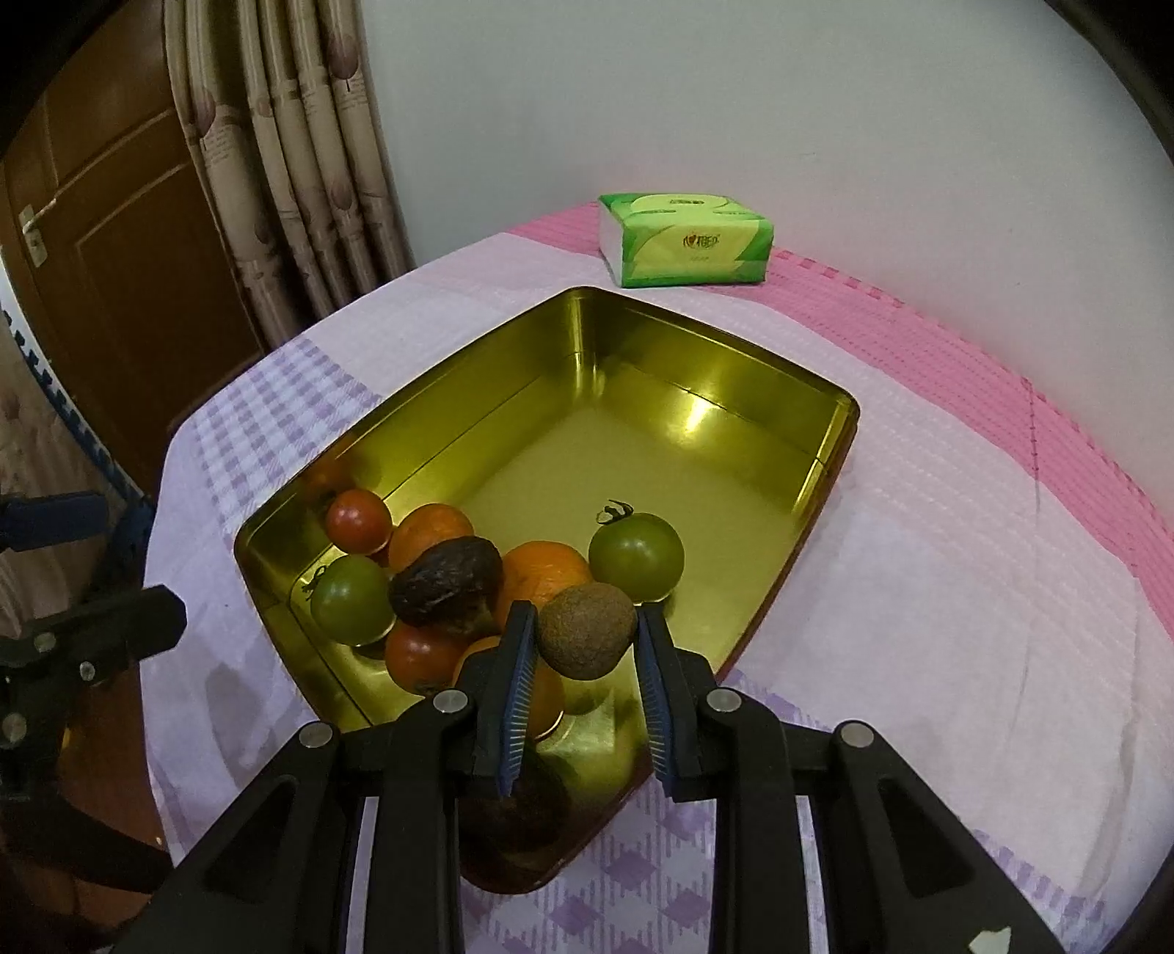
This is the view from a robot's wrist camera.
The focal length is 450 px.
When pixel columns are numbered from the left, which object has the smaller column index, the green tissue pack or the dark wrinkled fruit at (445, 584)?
the dark wrinkled fruit

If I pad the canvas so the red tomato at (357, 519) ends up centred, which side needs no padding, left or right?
right

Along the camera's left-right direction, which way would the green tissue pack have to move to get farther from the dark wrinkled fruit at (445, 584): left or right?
right

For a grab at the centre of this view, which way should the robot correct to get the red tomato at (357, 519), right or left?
left

